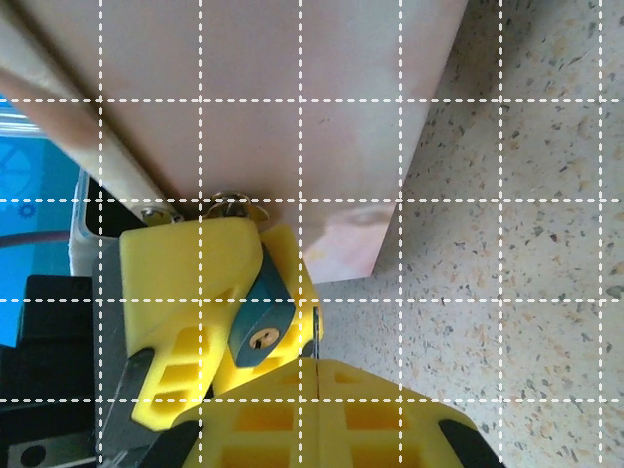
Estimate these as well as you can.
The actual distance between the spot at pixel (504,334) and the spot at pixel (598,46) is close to 86mm.
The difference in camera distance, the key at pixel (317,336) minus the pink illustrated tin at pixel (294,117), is 30mm.
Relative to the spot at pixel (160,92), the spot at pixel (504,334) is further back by 52mm.
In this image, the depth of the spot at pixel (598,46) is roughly 94mm.
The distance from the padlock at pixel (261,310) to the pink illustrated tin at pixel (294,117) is 46mm.
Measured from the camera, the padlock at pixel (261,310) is 91mm away.
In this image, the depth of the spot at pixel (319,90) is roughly 81mm.
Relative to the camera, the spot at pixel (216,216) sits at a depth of 113mm.
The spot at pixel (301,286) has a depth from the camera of 99mm.
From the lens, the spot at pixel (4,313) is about 653mm away.
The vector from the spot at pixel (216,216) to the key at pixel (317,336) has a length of 48mm.
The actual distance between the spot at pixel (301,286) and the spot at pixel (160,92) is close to 55mm.
